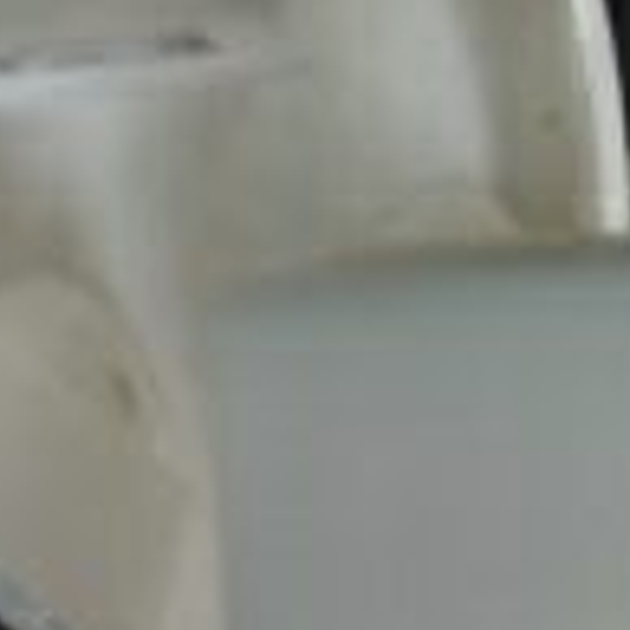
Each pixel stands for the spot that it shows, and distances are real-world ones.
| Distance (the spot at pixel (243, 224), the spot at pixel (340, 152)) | 15 mm |
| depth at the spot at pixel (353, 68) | 144 mm |
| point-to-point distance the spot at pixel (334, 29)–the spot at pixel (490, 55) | 22 mm |
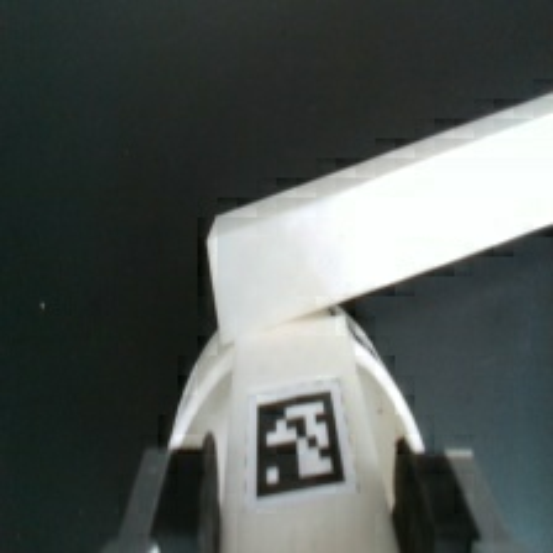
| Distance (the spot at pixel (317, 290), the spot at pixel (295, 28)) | 56 mm |
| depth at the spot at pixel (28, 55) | 136 mm |
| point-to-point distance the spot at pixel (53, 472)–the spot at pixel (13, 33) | 94 mm |
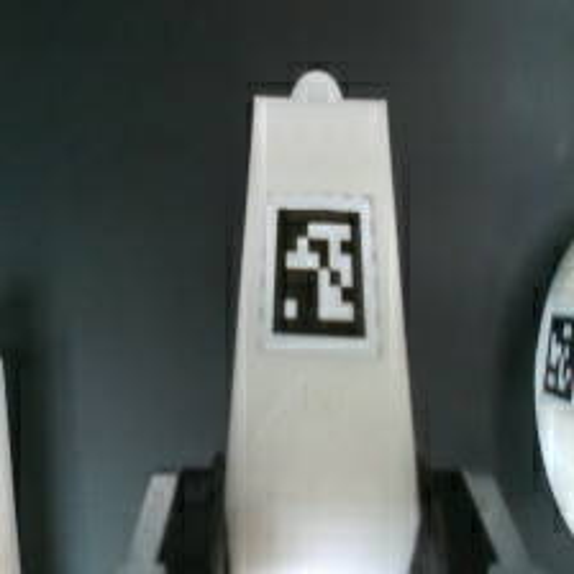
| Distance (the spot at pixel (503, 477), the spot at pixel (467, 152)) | 85 mm |
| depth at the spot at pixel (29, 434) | 195 mm |
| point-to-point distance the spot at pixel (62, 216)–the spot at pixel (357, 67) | 146 mm |
